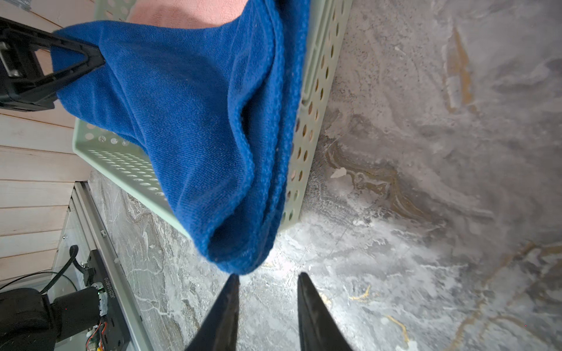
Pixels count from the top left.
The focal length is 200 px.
fingertips to the pink towel seen at (172, 13), forward component along the tool axis only? Report lengths in cm. Round it. Spell it out. Twenty-five centimetres.
Give the up/down error between the gripper's forward axis and the blue towel seen at (196, 93), measured in the wrist camera view. Report lengths in cm. Round it. Spell it out. Up seven centimetres.
The pink towel seen at (172, 13): left or right of the hand? Left.
Which one, up or down in the camera frame, makes the tool point straight at the pink towel seen at (172, 13)? Up.
